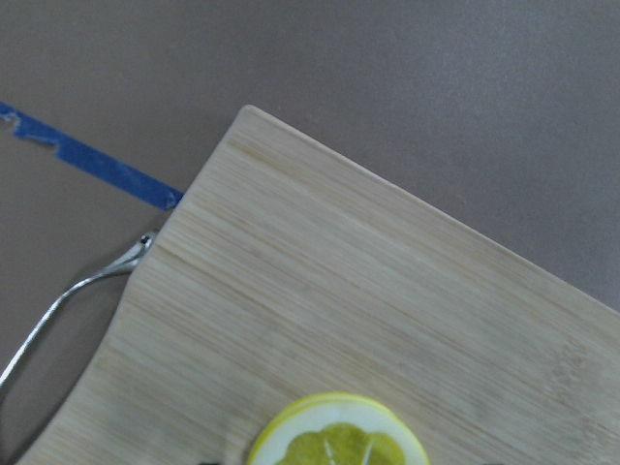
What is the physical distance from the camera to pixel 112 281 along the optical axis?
0.173m

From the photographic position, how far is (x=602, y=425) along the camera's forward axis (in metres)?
0.168

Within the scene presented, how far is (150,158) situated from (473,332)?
144 millimetres

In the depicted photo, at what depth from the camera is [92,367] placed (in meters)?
0.157

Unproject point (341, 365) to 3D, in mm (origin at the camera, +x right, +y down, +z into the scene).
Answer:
(11, 49, 162)

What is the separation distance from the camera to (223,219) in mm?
168

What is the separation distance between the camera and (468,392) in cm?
16.5

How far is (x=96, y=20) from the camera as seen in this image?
19.1 centimetres

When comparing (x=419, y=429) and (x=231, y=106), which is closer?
(x=419, y=429)

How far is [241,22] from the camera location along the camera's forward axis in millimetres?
197

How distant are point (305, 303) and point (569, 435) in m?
0.110

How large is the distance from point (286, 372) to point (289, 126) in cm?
9.3

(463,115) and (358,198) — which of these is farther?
(463,115)

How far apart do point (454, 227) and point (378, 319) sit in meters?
0.047

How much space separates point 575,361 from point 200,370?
14.1cm

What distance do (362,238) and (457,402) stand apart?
0.227 ft

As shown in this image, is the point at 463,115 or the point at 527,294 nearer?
the point at 527,294

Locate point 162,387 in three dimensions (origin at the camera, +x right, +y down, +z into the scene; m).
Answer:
(-0.052, 0.055, 0.156)

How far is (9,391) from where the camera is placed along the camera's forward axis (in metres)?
0.163

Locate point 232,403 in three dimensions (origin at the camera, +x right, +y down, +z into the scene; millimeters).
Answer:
(-27, 61, 157)

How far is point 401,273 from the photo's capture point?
0.558 feet
